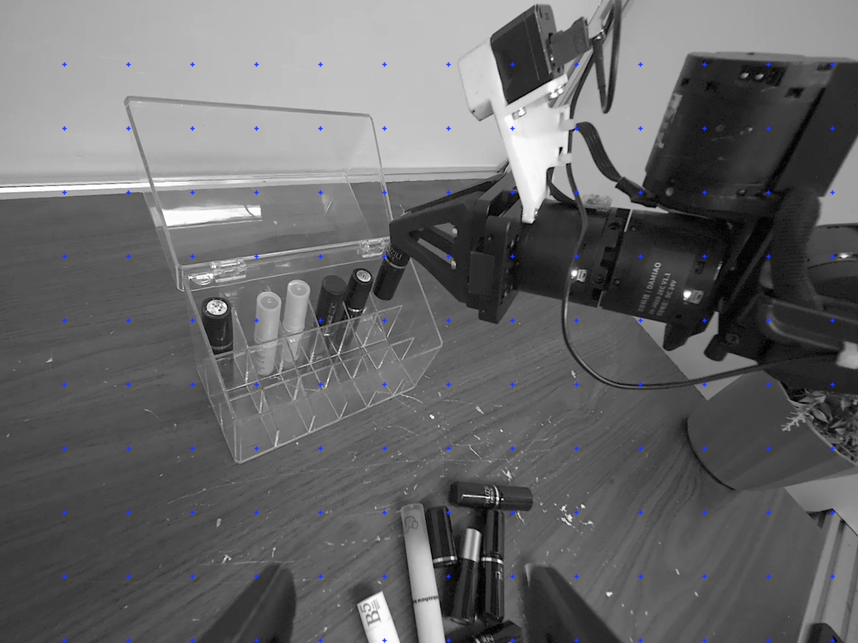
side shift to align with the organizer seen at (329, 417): left by 6.6 centimeters
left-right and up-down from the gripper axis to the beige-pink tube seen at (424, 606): right by 1.3 centimeters / down by 17.4 centimeters
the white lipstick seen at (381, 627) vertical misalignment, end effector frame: down by 16.8 centimeters
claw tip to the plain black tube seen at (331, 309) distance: 24.3 centimeters
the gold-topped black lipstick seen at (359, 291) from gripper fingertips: 25.1 centimeters
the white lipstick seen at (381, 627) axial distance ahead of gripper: 8.4 centimeters
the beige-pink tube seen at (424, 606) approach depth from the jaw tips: 10.0 centimeters
